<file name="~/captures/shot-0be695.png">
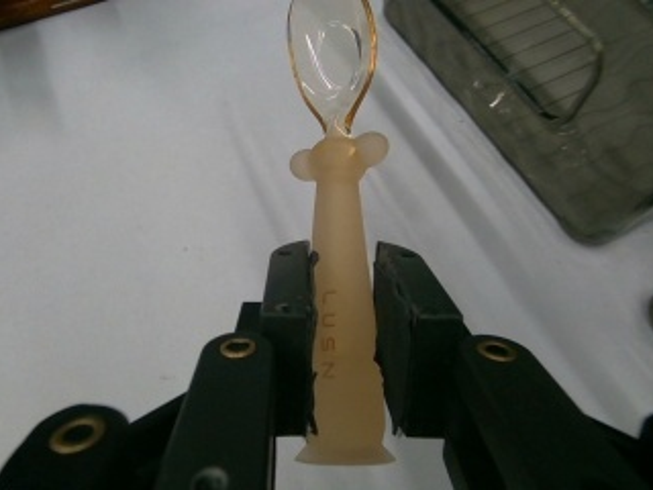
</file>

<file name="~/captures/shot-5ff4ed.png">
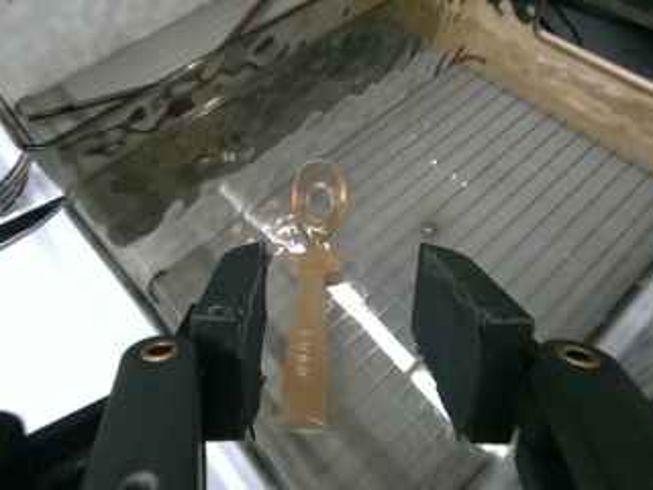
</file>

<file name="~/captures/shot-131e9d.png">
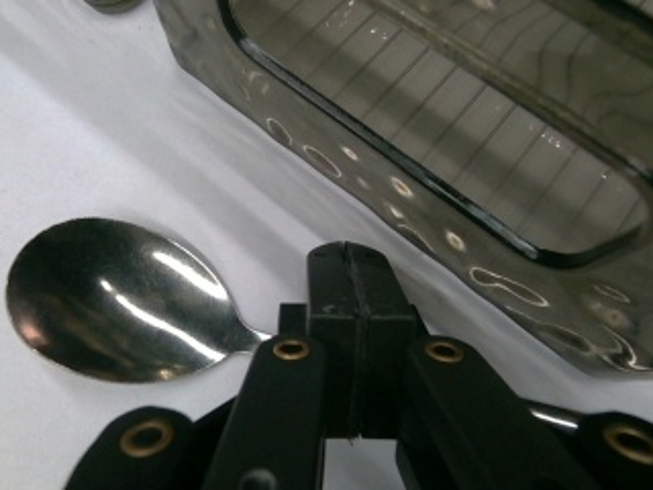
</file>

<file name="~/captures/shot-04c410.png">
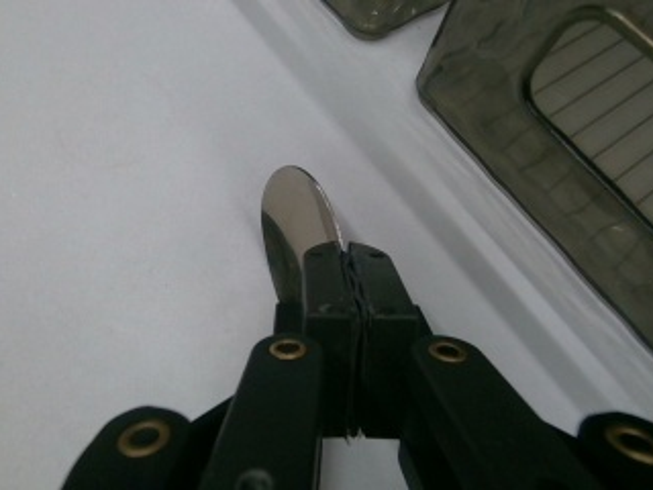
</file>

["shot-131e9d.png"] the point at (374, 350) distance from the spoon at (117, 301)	2.6 in.
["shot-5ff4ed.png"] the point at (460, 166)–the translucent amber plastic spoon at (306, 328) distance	5.0 in.
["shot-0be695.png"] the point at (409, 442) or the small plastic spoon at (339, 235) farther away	The point at (409, 442).
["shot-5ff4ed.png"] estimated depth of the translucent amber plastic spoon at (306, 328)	7.7 in.
